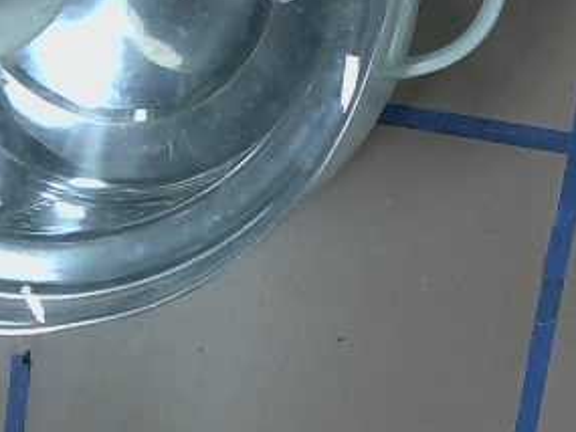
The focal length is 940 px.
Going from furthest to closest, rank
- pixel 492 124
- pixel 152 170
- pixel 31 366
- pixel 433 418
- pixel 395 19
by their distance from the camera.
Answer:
pixel 31 366 > pixel 433 418 > pixel 492 124 > pixel 152 170 > pixel 395 19

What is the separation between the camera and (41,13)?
268 millimetres

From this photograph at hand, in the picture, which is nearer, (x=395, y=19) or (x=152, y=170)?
(x=395, y=19)

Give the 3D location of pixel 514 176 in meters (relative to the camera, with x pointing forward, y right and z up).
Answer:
(0.418, 0.102, 0.018)

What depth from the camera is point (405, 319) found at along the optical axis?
43.8cm

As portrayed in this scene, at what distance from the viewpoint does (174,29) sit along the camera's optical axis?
372 millimetres

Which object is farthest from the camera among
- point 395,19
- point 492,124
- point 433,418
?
point 433,418

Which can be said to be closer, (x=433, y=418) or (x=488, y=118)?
(x=488, y=118)

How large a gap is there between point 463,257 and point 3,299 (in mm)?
204

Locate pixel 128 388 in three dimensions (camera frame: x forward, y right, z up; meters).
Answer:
(0.467, -0.077, -0.084)

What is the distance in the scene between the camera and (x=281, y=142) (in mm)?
304

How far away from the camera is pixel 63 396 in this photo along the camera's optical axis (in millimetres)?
474

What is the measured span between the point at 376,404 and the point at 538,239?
110 mm

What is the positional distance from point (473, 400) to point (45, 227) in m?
0.21

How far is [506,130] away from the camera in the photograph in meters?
0.41

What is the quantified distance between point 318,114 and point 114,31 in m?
0.11

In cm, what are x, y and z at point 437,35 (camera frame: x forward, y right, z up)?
(41.3, 6.7, 8.1)

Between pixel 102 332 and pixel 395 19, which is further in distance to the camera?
pixel 102 332

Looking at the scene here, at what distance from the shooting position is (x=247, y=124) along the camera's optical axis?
1.243 ft

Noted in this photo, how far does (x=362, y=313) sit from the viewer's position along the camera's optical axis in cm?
44.1

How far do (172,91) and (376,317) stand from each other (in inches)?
5.72

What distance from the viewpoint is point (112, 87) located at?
370 millimetres

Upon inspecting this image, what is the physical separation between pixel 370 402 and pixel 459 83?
0.16 m
